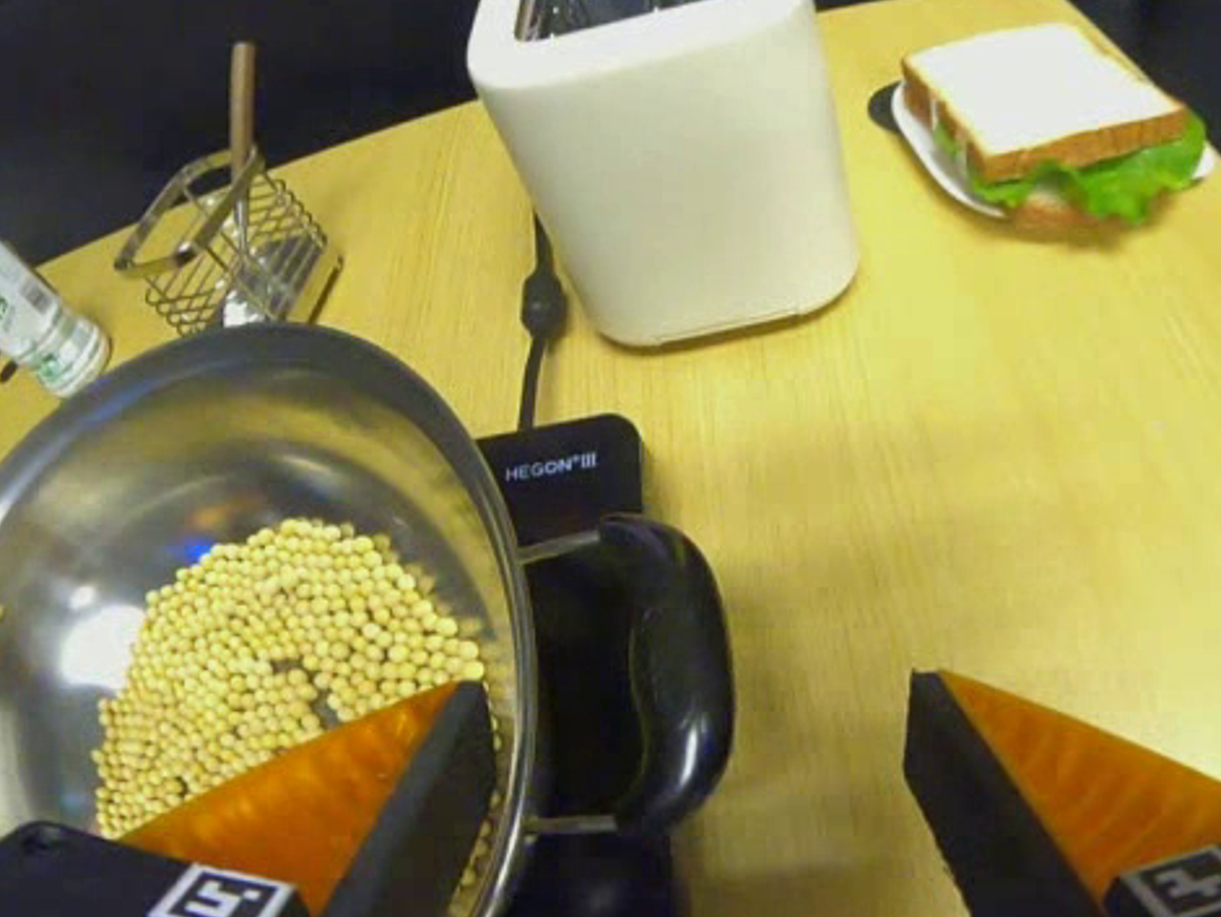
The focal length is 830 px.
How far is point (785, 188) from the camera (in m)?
0.304
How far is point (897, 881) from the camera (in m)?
0.199
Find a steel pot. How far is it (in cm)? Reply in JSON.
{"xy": [113, 552], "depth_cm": 26.2}
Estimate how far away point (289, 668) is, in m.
0.239
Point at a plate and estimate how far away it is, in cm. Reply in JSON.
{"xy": [931, 154], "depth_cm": 39.0}
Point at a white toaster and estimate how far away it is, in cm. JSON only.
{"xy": [658, 110], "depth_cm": 27.0}
